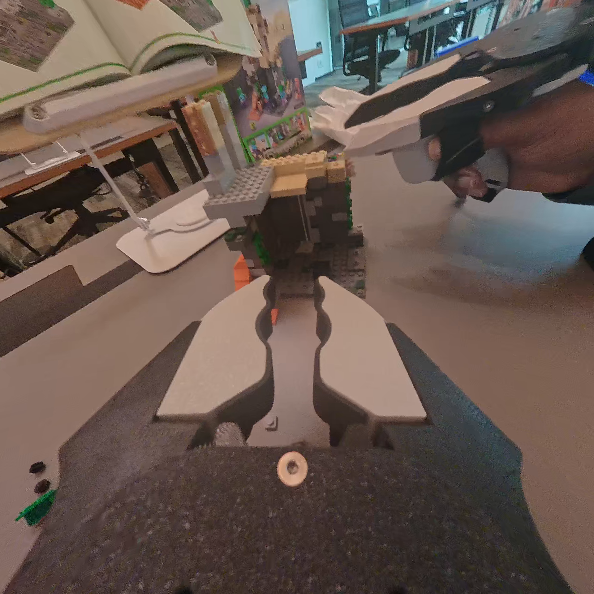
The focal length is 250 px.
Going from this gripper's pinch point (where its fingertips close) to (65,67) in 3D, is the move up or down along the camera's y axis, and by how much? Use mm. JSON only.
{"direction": "up", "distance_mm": 201}

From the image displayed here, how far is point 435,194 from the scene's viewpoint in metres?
0.324

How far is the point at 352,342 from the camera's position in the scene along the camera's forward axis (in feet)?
0.279

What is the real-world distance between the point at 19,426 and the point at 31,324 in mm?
149

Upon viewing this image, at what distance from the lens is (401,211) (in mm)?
313

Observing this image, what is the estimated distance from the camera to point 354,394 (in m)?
0.068

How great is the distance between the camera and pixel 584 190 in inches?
7.30

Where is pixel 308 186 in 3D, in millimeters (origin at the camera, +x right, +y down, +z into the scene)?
(10, -100, 225)

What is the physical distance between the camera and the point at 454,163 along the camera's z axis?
0.189m

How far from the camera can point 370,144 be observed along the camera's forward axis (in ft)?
0.603

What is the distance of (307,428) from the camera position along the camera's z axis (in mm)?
166

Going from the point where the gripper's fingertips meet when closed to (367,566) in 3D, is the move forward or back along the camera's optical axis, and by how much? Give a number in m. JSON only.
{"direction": "back", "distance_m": 0.106}

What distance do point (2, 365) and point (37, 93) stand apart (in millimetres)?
269

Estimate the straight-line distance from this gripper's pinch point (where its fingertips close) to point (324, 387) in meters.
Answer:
0.082

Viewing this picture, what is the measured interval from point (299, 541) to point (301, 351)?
16.7 cm

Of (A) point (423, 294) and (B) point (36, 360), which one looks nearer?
(A) point (423, 294)

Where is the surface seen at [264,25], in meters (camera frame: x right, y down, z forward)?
(-0.056, -0.459, 0.422)

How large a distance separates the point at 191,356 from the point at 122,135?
1.741m

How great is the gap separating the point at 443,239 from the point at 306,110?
0.462 meters

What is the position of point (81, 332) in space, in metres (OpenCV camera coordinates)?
(-0.237, 0.039, 0.274)

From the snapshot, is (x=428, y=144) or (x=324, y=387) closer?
(x=324, y=387)

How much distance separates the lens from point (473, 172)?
213mm

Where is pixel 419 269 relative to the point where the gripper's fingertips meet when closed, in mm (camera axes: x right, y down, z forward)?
(120, -17, 99)

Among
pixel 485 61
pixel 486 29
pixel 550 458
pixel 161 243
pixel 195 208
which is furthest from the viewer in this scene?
pixel 486 29

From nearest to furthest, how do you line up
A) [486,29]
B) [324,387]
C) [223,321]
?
1. [324,387]
2. [223,321]
3. [486,29]

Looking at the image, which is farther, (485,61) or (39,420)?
(39,420)

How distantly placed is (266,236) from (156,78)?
213mm
